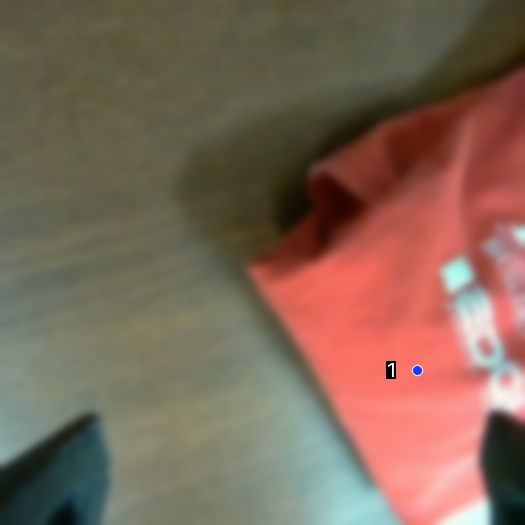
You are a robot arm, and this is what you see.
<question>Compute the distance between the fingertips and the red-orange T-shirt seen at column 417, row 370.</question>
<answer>125 mm</answer>
